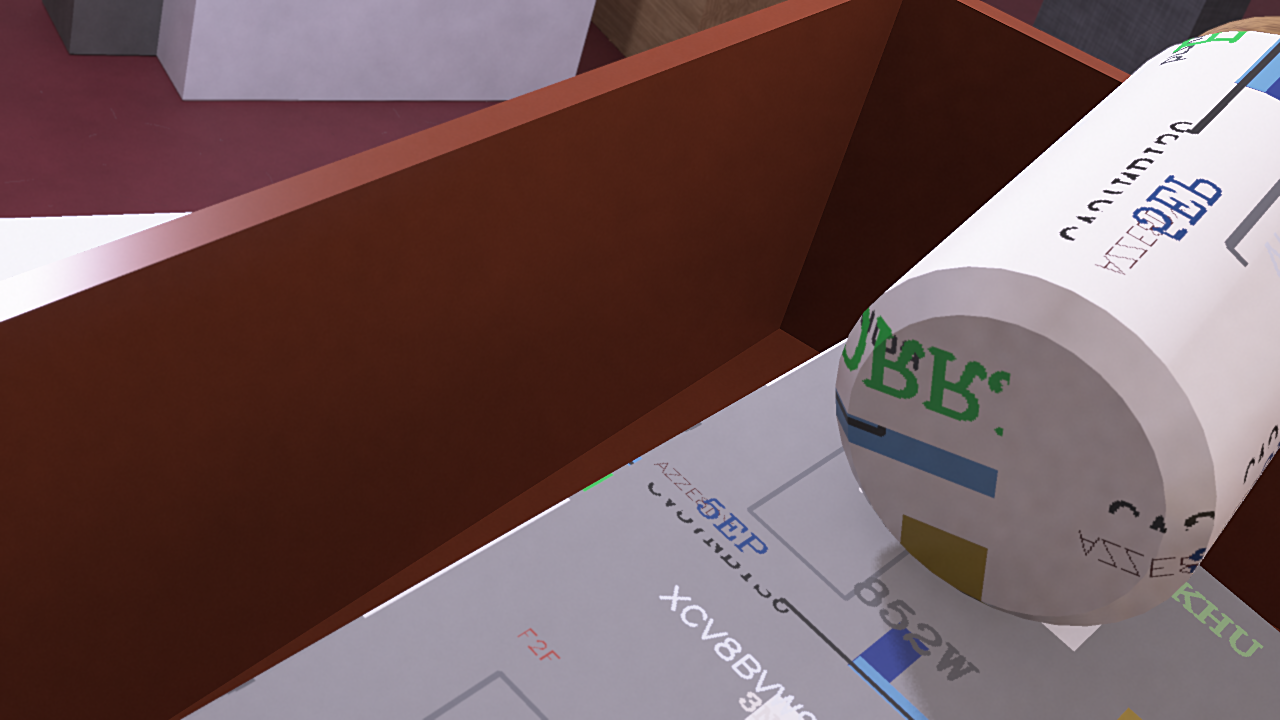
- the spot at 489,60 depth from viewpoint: 2286 mm
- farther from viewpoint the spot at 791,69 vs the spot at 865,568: The spot at 791,69
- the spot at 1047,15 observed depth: 2125 mm
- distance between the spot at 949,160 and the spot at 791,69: 69 mm
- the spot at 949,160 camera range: 488 mm
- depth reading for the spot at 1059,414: 286 mm
